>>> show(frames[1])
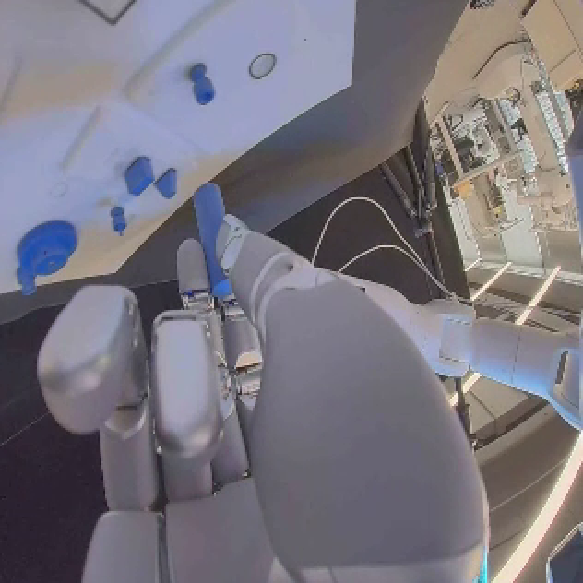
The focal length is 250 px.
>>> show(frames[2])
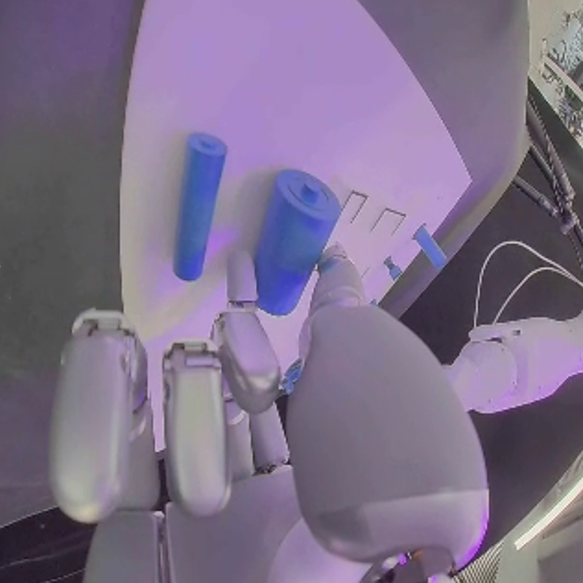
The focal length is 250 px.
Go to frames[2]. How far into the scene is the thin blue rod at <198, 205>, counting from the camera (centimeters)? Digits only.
8.4
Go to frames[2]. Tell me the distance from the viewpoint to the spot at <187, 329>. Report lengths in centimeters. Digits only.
15.0
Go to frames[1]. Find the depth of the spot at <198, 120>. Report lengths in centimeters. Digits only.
18.2
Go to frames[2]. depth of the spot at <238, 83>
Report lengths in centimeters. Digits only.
7.6
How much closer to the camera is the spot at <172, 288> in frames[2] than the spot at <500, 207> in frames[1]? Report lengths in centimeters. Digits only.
252.1
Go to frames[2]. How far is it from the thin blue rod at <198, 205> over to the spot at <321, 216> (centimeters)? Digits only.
5.0
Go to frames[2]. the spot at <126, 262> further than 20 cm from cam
No.
